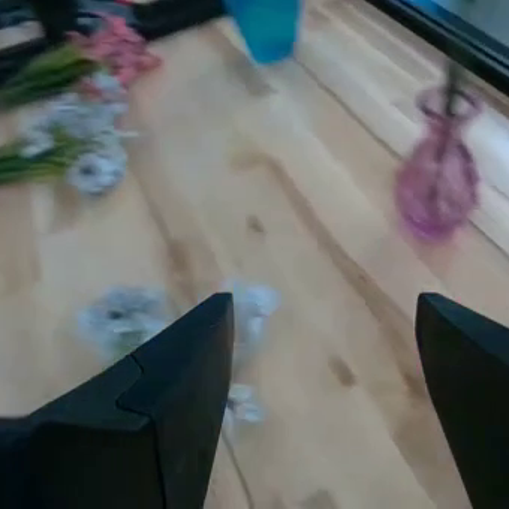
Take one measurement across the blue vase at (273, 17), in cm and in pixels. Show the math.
Physical size ~ 7.1 cm
Edge pixels: (232, 17), (298, 17)
Size in pixels = 298 - 232 = 66 px
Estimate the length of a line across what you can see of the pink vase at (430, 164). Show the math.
Physical size ~ 4.6 cm
Edge pixels: (405, 164), (474, 165)
Size in pixels = sqrt((474 - 405)**2 + (165 - 164)**2) = 69 px
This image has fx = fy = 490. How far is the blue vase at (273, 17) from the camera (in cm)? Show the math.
Depth = focal length * physical size / size in pixels = 490 * 7.1 / 66 = 52.7 cm
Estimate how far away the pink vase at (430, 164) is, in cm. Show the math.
Depth = focal length * physical size / size in pixels = 490 * 4.6 / 69 = 32.7 cm
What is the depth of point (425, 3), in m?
0.57
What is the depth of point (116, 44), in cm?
53.8
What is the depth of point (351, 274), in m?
0.35
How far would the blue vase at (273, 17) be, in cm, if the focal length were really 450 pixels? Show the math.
Depth = focal length * physical size / size in pixels = 450 * 7.1 / 66 = 48.4 cm
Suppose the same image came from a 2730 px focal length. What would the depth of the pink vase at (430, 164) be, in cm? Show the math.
Depth = focal length * physical size / size in pixels = 2730 * 4.6 / 69 = 182.0 cm
